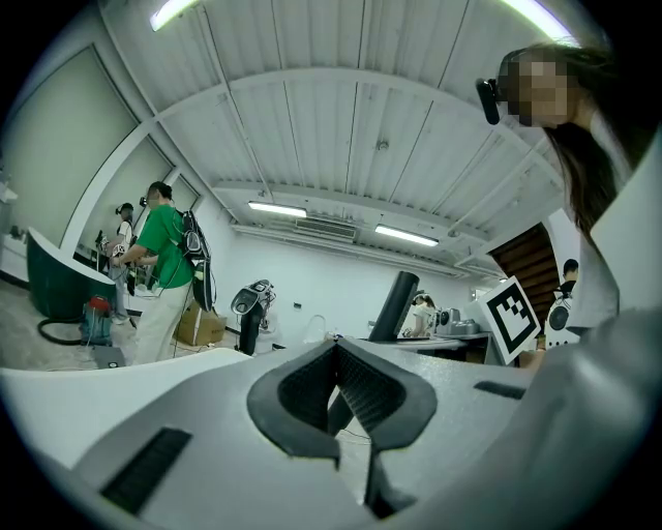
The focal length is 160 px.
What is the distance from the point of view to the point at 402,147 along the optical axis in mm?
1516

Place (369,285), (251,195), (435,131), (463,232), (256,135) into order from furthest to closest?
(369,285) → (251,195) → (463,232) → (256,135) → (435,131)

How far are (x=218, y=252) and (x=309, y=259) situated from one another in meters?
2.362

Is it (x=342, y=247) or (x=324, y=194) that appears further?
(x=342, y=247)

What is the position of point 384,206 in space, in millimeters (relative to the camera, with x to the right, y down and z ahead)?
(836, -917, 2374)

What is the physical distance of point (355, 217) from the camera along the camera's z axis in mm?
3051

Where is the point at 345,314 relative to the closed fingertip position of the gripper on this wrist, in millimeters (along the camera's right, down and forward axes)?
(290, 1079, 3240)

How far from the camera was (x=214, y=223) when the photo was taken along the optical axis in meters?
3.131

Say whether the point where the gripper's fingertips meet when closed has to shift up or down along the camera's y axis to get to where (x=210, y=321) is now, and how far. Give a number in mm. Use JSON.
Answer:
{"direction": "down", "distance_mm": 898}

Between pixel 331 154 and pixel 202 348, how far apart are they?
3469mm

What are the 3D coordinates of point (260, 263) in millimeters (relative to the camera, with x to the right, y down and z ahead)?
(-1844, 8, 3766)

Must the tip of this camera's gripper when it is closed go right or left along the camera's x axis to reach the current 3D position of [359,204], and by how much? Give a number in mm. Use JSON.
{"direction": "right", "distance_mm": 421}

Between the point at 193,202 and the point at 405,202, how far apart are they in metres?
4.159

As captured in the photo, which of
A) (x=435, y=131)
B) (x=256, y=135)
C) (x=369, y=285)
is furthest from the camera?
(x=369, y=285)

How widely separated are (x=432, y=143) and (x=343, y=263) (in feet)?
9.611

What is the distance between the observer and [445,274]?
11.856ft

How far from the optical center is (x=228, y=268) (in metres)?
3.693

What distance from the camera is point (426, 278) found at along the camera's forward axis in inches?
142.45

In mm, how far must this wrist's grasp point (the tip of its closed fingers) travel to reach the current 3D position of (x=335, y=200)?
2530

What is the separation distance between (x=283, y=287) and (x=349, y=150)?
303.3 cm

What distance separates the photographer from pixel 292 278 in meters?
3.632

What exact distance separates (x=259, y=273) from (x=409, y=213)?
3518 millimetres

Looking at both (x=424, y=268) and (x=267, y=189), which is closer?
(x=267, y=189)

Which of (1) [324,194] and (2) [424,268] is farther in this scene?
(2) [424,268]

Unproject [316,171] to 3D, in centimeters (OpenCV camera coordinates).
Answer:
(-25.2, -140.1, 217.2)

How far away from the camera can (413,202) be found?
2292mm

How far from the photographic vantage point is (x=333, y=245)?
3519 millimetres
